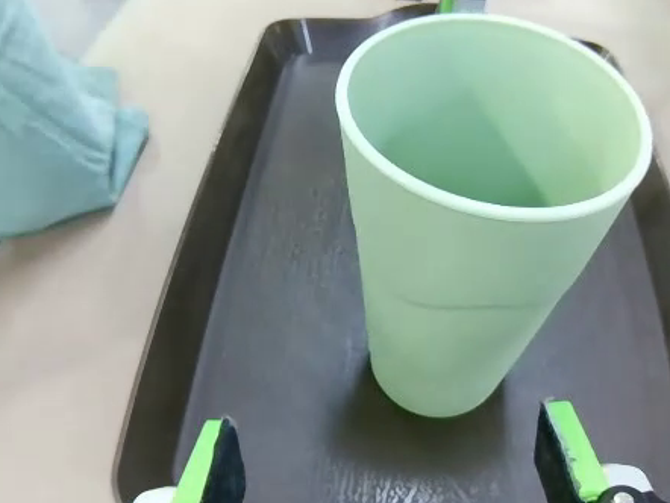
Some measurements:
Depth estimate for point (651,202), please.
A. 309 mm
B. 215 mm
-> A
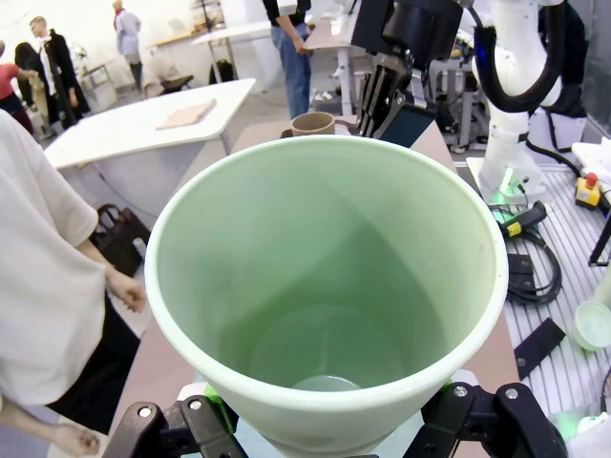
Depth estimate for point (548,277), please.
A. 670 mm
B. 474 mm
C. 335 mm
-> A
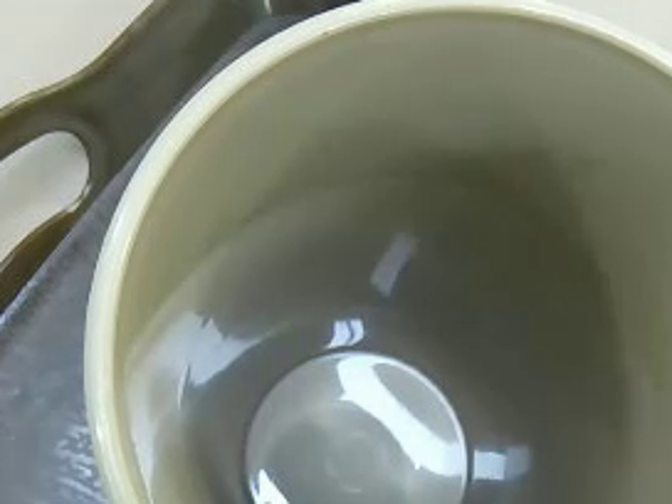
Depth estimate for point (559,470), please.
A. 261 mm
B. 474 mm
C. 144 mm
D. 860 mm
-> C
